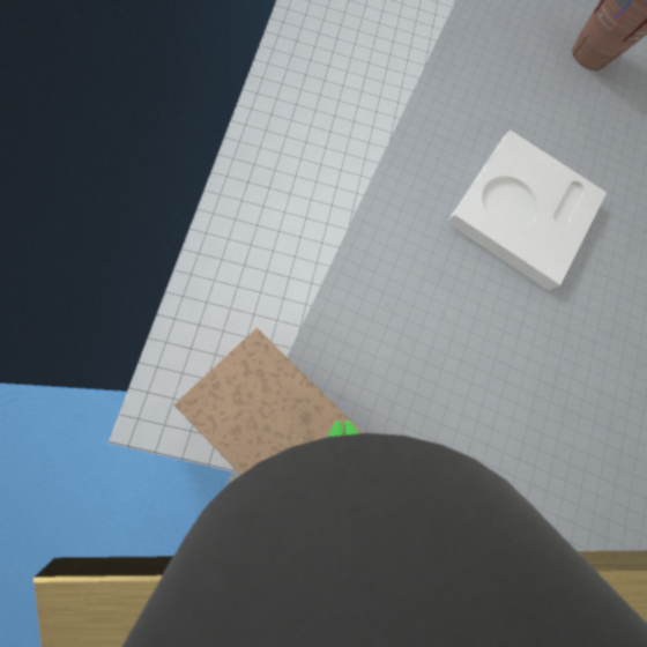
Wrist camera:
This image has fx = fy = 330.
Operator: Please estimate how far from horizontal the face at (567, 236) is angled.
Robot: 0°
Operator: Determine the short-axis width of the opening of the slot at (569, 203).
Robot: 0.6 in
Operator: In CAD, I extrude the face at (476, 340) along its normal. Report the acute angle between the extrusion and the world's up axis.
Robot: 0°
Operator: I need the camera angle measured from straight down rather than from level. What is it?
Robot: 15°
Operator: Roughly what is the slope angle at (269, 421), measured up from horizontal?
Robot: 0°
